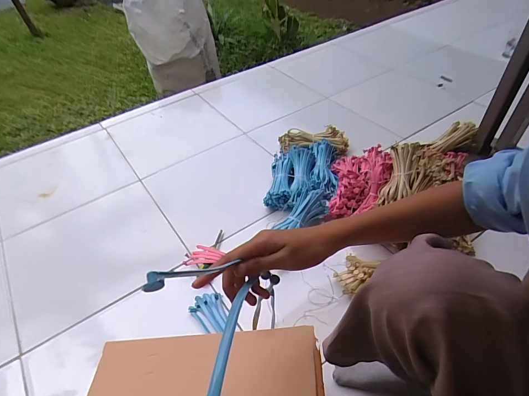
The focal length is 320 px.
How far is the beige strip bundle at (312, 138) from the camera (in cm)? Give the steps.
Edge pixels: (278, 137), (348, 143)
Actual span ~ 23.0 cm
Span in the image = sqrt((348 - 278)**2 + (143 - 137)**2) = 70 px
Depth = focal length * actual span / span in the image = 320 * 23.0 / 70 = 105.1 cm
